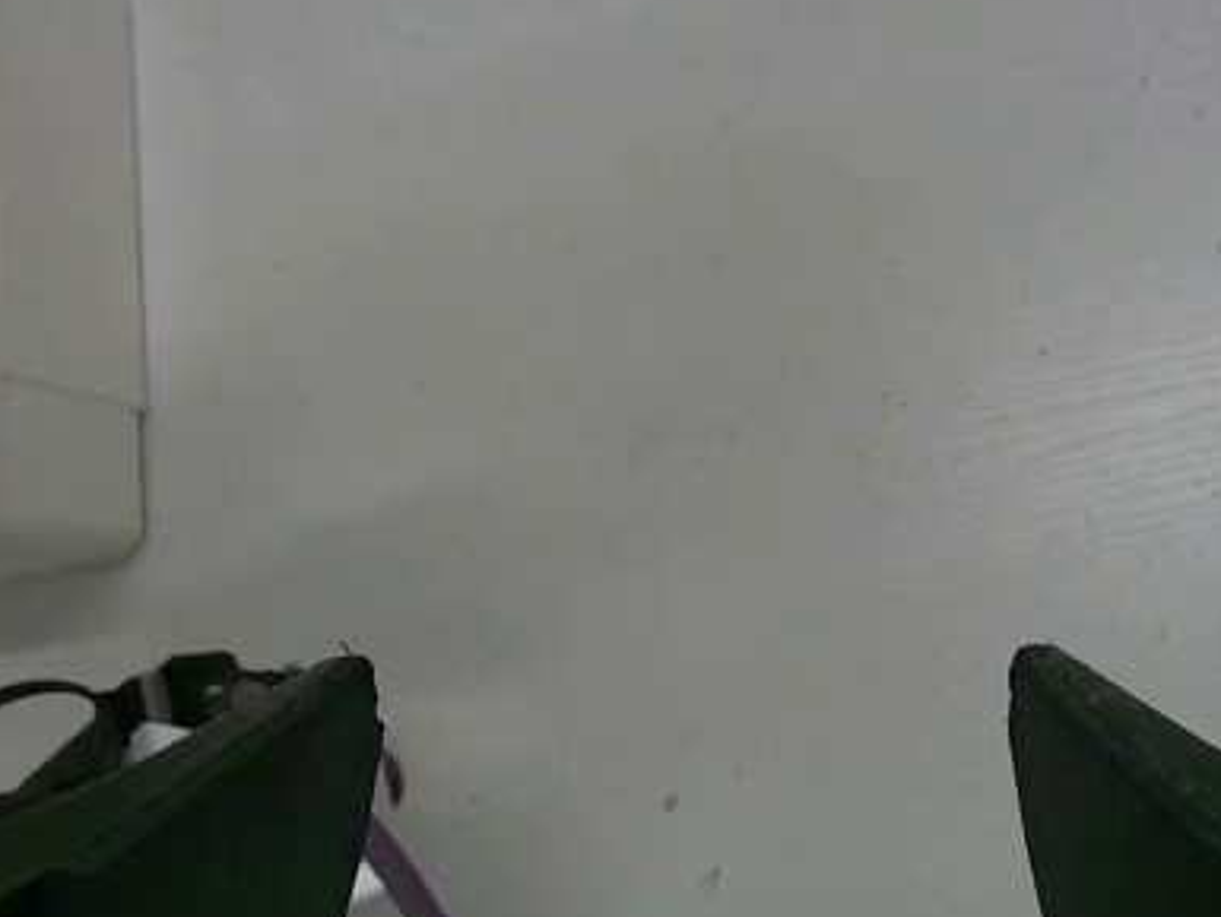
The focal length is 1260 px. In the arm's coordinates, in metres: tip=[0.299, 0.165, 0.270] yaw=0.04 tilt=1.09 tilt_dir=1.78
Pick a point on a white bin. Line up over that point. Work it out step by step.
White bin: at (36, 223)
Going straight down, the gripper lands at: (977, 727)
Offset right in the picture ≈ -0.309 m
Offset up in the picture ≈ 0.180 m
Picture right, in the arm's axes = (cos(yaw), sin(yaw)) = (cos(0.04), sin(0.04)) = (0.999, 0.040)
Picture up, in the arm's axes = (-sin(yaw), cos(yaw)) = (-0.040, 0.999)
Move = offset right · picture right + offset up · picture up = -0.309 · (0.999, 0.040) + 0.180 · (-0.040, 0.999) = (-0.316, 0.167) m
Target = tip + move = (0.299, 0.165) + (-0.316, 0.167) = (-0.017, 0.332) m
Length of the move = √((-0.316)² + 0.167²) = 0.357 m
Already lined up (within 0.02 m)? 0.357 ≥ 0.02, so no
